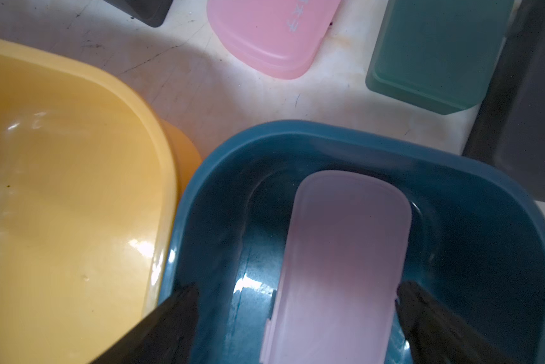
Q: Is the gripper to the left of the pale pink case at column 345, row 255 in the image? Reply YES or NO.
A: YES
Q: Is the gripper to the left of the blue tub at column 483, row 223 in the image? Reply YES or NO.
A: YES
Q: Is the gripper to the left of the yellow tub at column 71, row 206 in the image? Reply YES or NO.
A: NO
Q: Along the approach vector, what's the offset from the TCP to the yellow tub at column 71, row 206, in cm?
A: around 6.8 centimetres
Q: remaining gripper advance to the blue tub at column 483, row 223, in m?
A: around 0.034 metres
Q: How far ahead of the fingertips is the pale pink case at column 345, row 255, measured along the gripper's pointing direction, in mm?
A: around 42 millimetres
